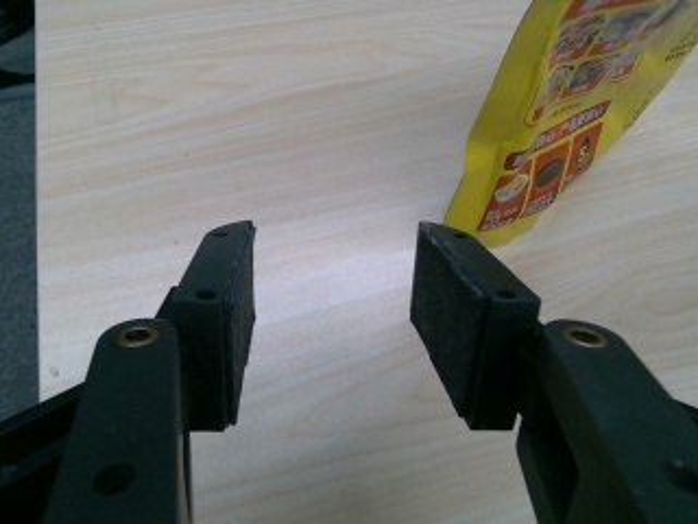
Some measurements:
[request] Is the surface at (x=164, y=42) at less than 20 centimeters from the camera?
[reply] no
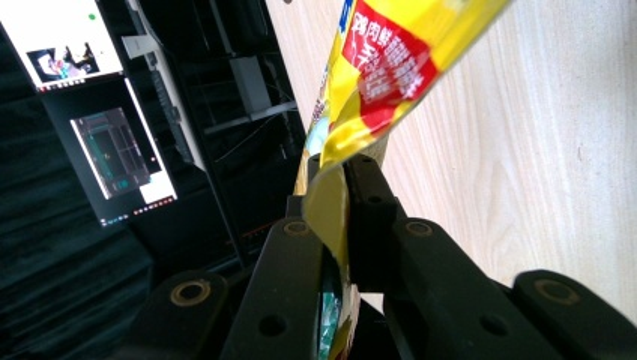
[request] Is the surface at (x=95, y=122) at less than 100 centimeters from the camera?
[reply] no
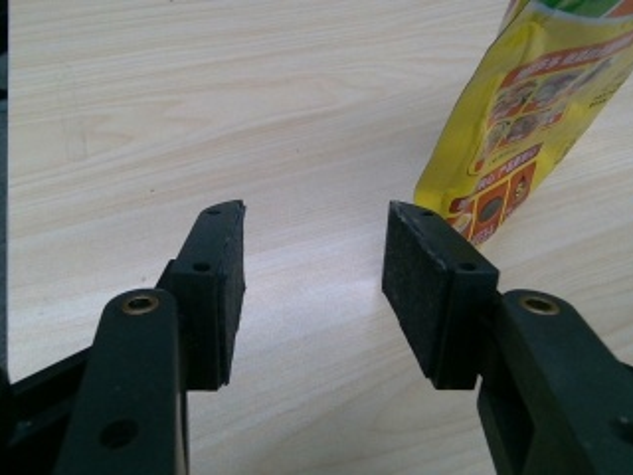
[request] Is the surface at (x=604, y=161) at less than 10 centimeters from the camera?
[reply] no
